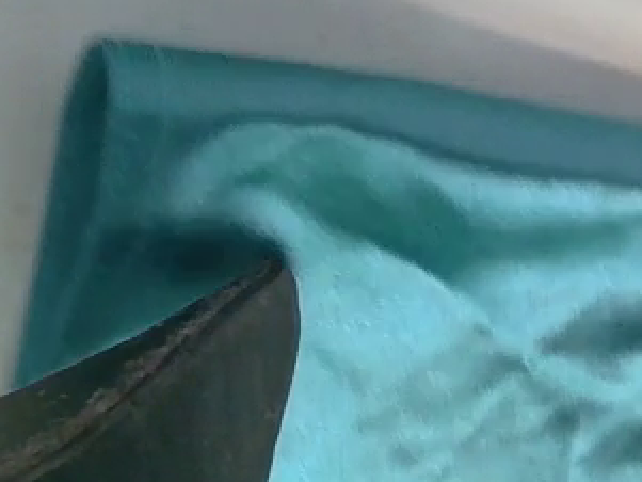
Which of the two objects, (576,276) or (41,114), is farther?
(576,276)

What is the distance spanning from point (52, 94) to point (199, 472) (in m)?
0.058

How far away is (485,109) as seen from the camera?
0.537 ft

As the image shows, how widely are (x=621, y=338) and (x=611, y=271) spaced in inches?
0.79

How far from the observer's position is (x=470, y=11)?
0.158 metres

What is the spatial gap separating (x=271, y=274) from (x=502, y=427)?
0.080 m

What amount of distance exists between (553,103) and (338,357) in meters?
0.063

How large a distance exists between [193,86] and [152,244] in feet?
0.088

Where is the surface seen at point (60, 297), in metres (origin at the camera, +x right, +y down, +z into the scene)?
(-0.037, 0.008, 0.150)

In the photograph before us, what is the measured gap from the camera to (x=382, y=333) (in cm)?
17.9

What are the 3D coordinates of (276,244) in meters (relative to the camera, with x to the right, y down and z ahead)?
(-0.007, 0.000, 0.161)

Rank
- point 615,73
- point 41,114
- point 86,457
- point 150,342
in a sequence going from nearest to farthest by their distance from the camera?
point 86,457
point 150,342
point 41,114
point 615,73

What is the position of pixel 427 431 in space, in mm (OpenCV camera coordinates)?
(23, 40, 193)

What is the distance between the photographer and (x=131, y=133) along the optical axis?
140mm

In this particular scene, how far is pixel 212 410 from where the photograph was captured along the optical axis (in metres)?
0.120

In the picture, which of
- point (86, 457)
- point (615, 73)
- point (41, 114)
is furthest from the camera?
point (615, 73)

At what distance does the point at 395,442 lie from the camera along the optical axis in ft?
0.629

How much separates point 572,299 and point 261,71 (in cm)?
9.0

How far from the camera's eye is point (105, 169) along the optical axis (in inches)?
5.57

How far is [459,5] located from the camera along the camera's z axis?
0.512 feet

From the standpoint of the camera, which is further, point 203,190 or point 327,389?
point 327,389

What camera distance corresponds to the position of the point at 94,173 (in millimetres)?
143

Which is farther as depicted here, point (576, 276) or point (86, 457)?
point (576, 276)
